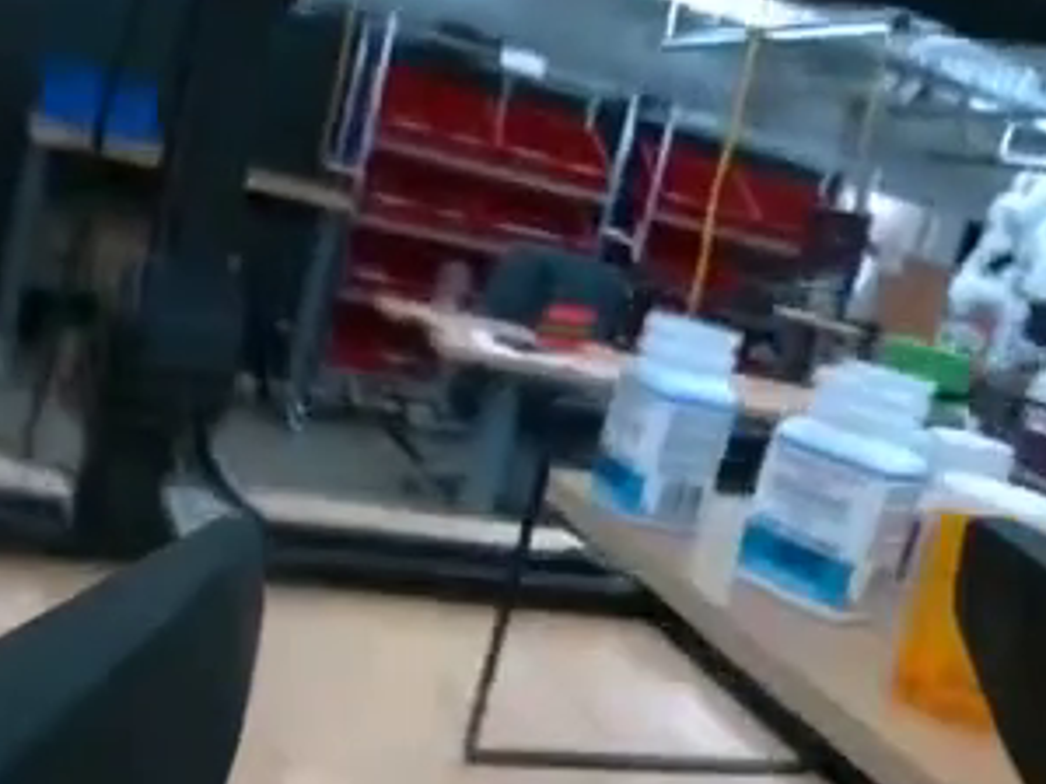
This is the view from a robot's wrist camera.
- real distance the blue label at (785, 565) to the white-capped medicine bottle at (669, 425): 0.079 m
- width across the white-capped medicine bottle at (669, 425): 0.051 m
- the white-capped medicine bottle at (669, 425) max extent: 0.083 m
